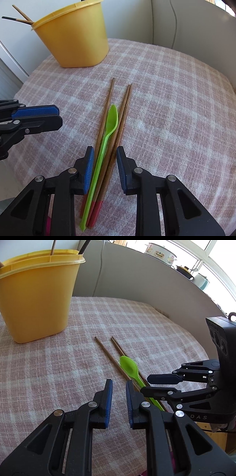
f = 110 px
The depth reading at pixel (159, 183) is 6.8 centimeters.
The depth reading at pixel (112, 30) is 35.7 centimeters.
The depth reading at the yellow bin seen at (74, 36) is 14.2 centimeters.
